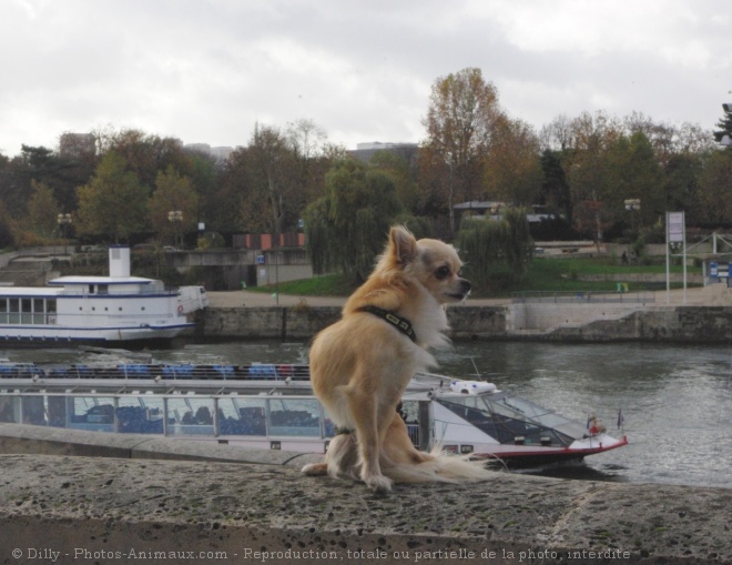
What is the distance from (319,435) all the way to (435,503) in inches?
649

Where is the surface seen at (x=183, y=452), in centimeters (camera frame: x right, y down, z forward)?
(-95, 88, 555)

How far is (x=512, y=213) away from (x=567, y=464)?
1386 inches

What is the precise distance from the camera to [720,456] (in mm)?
22609

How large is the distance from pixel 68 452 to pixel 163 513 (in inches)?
104

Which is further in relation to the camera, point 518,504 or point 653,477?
point 653,477

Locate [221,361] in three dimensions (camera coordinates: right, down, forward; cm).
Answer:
(-558, 303, 4125)

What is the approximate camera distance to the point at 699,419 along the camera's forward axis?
87.5 feet

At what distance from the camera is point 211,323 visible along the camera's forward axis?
53312 millimetres

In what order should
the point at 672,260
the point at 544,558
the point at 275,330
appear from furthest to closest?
the point at 672,260 → the point at 275,330 → the point at 544,558

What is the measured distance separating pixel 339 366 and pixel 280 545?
1.30 meters

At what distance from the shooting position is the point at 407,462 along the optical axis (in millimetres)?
4375

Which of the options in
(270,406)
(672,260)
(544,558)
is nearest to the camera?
(544,558)

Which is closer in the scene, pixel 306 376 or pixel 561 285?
pixel 306 376

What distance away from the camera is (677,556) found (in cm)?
286

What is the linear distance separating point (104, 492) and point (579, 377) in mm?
32503

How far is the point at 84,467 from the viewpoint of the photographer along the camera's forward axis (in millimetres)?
4020

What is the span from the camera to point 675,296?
171ft

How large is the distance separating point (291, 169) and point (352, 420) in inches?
2948

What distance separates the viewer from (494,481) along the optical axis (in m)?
3.82

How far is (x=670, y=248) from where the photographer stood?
210ft

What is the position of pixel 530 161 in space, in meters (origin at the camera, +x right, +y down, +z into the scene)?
(11.58, -8.50, 75.25)

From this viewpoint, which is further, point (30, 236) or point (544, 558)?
point (30, 236)
